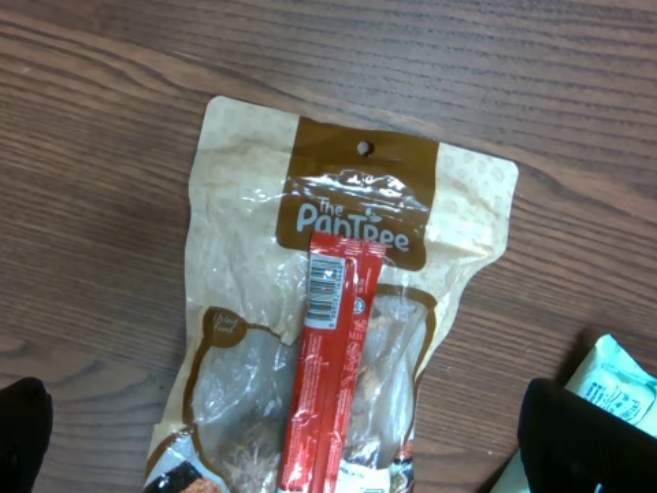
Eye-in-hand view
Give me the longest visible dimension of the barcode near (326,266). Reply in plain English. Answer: The longest visible dimension of the barcode near (326,266) is 3.2 cm.
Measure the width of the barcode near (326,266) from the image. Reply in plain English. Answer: The span of the barcode near (326,266) from edge to edge is 1.5 cm.
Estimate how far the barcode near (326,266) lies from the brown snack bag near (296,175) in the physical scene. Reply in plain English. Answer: In the real scene, the brown snack bag near (296,175) and the barcode near (326,266) are separated by 4.3 cm, point to point.
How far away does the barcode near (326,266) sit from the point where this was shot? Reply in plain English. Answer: The photo places the barcode near (326,266) at a depth of 19.6 cm.
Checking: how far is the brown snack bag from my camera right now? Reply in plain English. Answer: From the viewpoint of this photo, the brown snack bag is 20.2 cm away.
